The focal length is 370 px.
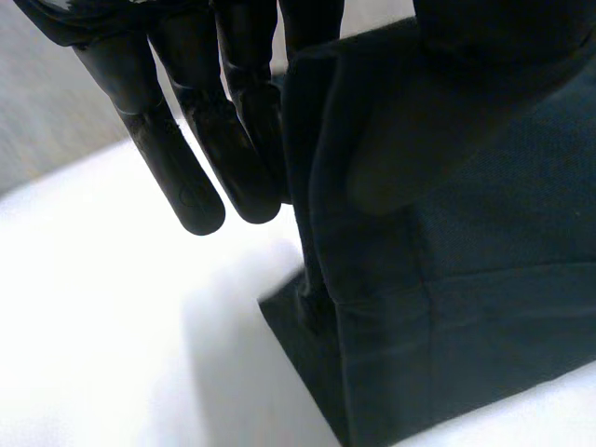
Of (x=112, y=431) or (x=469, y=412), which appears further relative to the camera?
(x=112, y=431)

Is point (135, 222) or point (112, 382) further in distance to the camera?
point (135, 222)

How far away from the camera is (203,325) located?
245mm

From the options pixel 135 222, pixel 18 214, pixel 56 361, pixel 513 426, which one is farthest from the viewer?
pixel 18 214

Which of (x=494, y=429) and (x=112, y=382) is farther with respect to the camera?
(x=112, y=382)

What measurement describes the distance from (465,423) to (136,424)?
0.564 ft

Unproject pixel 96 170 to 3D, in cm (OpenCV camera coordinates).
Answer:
(-30.7, -8.5, 55.1)

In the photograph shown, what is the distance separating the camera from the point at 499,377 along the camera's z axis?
162mm

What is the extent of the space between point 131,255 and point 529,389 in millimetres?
315

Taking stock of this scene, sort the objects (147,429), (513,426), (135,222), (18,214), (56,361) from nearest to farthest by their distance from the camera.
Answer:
(513,426) < (147,429) < (56,361) < (135,222) < (18,214)

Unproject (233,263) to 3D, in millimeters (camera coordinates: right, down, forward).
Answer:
(-52, 29, 289)

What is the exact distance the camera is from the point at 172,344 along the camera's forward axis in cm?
24.0

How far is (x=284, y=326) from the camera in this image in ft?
0.740

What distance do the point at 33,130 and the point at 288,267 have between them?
539 millimetres

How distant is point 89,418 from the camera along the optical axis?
21.4 cm

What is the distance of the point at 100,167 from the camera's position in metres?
0.557

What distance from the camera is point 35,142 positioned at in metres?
0.578

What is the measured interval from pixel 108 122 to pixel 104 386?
503 millimetres

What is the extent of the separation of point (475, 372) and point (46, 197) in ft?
1.915

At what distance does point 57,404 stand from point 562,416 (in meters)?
0.277

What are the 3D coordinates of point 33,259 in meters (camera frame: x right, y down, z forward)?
(-0.287, 0.035, 0.391)

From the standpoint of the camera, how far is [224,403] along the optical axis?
0.198m

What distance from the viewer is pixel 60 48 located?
0.531 meters
